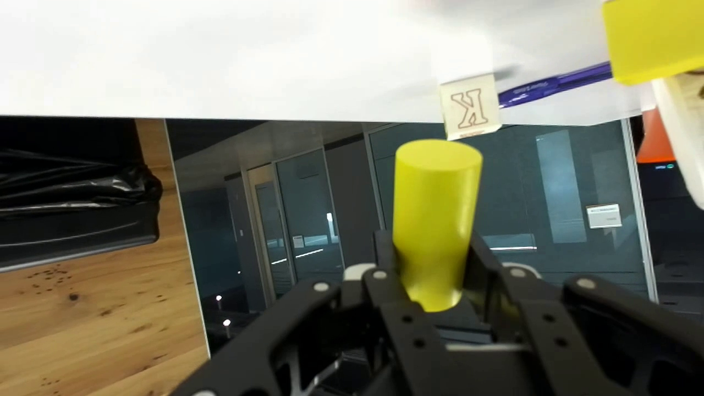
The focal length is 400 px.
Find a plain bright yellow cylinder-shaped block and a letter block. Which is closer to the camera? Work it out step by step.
Plain bright yellow cylinder-shaped block: pixel (437, 209), depth ≈ 13.4 cm
Letter block: pixel (471, 106), depth ≈ 22.6 cm
Compare the depths: 13.4 < 22.6
Closer to the camera: plain bright yellow cylinder-shaped block
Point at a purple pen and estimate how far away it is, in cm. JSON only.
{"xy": [550, 88], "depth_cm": 26.3}
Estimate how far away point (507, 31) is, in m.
0.159
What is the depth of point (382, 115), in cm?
30.4
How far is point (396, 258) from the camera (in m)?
0.148
